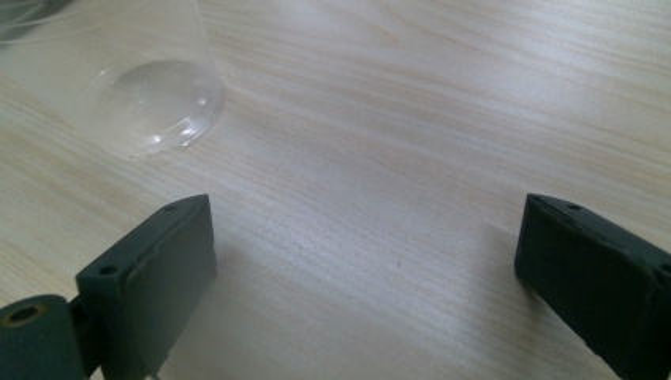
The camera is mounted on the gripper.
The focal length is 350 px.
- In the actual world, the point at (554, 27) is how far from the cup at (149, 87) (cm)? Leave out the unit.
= 16.6
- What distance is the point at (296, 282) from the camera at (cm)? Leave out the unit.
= 9.8
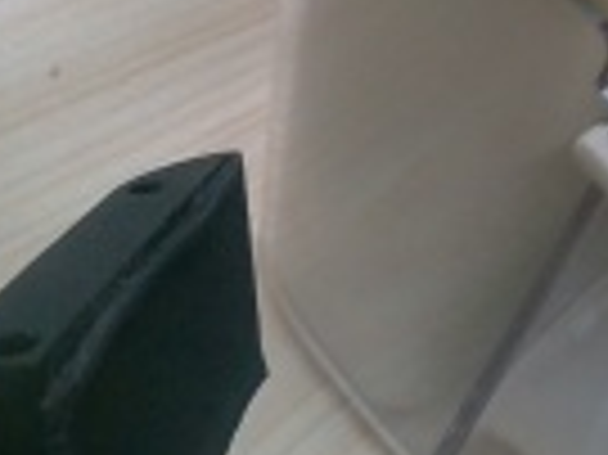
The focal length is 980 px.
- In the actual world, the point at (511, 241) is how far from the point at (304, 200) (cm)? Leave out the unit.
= 6.4
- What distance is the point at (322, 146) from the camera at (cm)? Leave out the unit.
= 17.0
